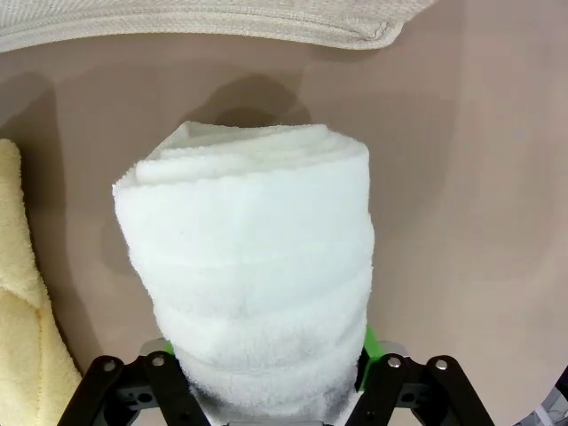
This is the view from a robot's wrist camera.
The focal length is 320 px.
Query: What's the depth to the white rolled terry towel @ (248, 258), in cm?
Result: 7.7
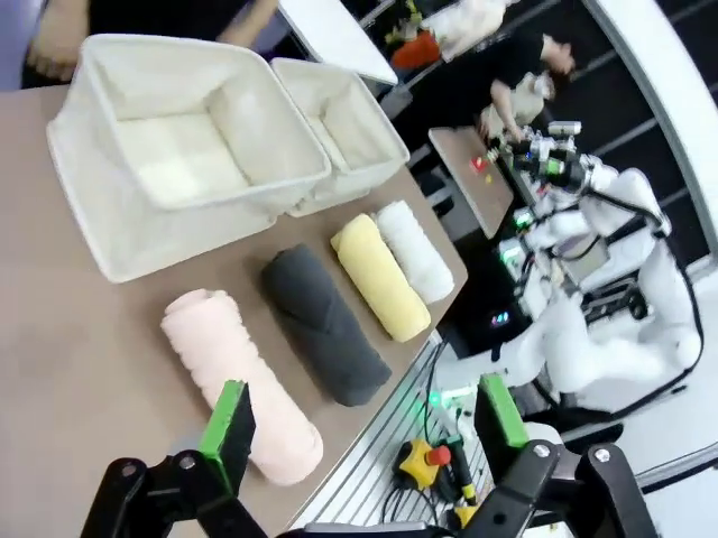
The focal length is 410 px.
Query: What's the depth to the pink towel @ (251, 364), in cm?
Result: 37.5
